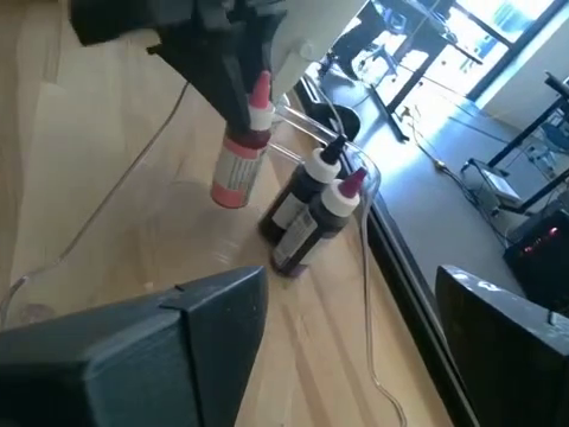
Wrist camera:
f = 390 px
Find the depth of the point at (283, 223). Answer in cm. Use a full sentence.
Measured from the camera, the point at (283, 223) is 34.2 centimeters away.
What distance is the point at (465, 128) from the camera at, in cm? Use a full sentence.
The point at (465, 128) appears at a camera distance of 405.1 centimeters.
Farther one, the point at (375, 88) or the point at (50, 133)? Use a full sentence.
Between the point at (375, 88) and the point at (50, 133), the one lying at greater depth is the point at (375, 88).
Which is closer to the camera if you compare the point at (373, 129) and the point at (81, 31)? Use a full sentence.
Of the two, the point at (373, 129) and the point at (81, 31), the one nearest the camera is the point at (81, 31).
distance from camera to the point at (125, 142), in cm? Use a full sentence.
The photo places the point at (125, 142) at a depth of 35.9 centimeters.
